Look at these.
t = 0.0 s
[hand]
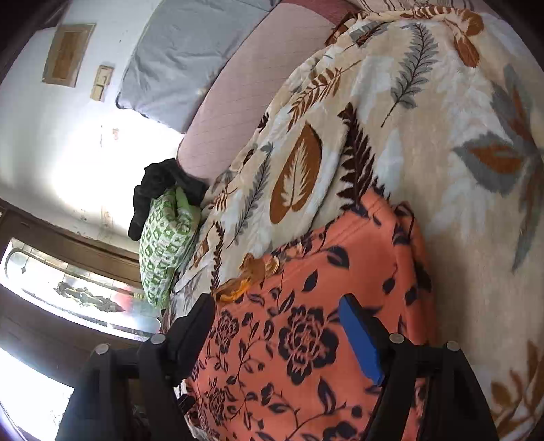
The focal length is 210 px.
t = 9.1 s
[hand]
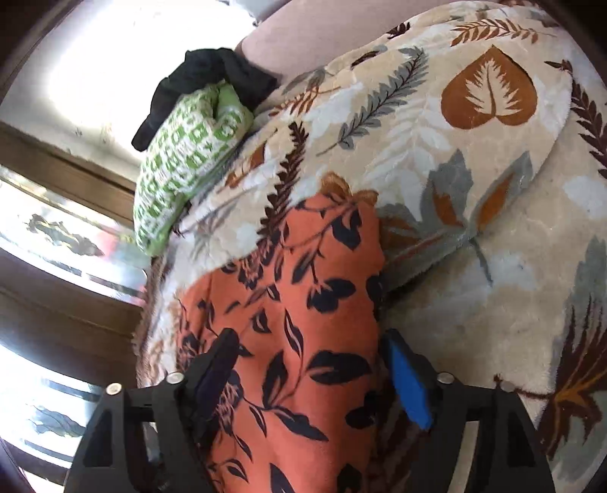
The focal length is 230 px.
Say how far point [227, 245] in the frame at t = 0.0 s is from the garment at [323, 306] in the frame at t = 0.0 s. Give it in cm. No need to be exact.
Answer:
Estimated: 33 cm.
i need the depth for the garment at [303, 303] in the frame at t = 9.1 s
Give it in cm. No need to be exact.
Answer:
About 12 cm from the camera.
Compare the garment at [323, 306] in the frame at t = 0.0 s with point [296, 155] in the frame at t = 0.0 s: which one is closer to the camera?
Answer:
The garment at [323, 306] in the frame at t = 0.0 s is closer to the camera.
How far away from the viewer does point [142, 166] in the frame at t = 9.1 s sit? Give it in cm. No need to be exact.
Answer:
That's 46 cm.
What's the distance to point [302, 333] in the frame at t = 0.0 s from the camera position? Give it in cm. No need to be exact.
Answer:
It's roughly 18 cm from the lens.
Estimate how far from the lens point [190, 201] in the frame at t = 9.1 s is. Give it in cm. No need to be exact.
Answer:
Estimated at 54 cm.
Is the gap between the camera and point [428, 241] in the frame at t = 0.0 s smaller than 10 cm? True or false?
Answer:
False.
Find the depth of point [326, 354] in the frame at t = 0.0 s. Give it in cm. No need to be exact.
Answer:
It's roughly 14 cm from the lens.
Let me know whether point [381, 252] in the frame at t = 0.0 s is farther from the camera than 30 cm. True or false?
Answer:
False.
